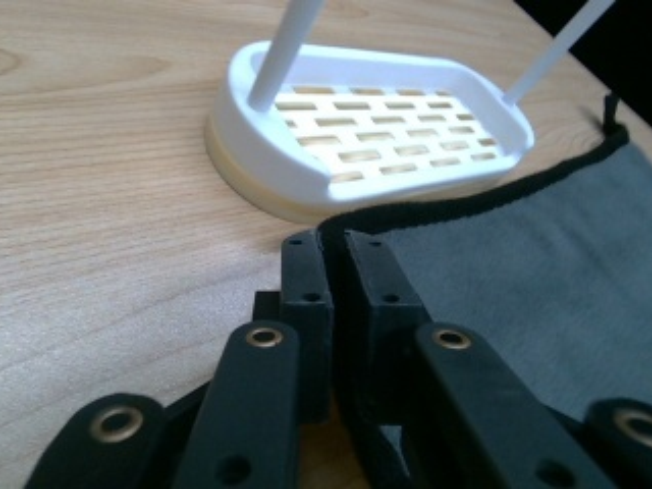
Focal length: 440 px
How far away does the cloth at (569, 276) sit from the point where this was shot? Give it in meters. Measured from the camera, the cloth at (569, 276) is 0.209 meters away.
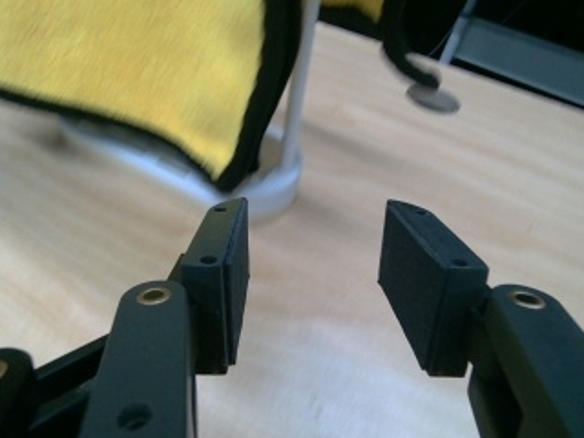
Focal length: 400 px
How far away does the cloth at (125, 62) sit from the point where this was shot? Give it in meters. Measured from the camera, the cloth at (125, 62) is 0.185 meters away.
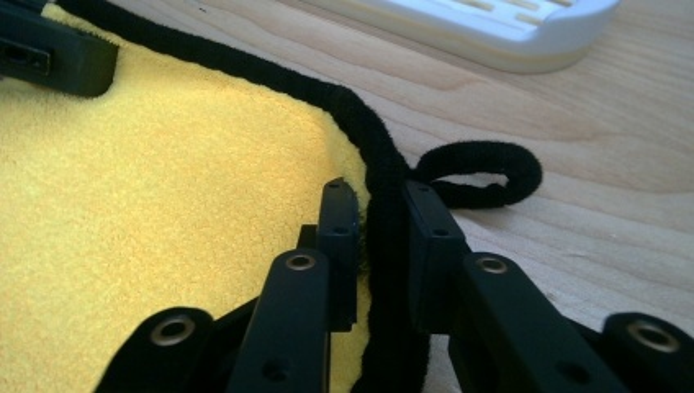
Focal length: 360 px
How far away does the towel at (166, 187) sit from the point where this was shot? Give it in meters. Measured from the camera, the towel at (166, 187) is 0.106 meters away.
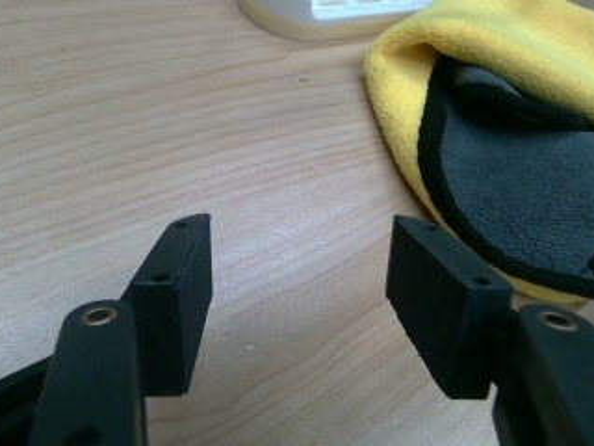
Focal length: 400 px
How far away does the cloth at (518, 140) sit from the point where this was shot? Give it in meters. Measured from the camera, the cloth at (518, 140) is 0.214 meters away.
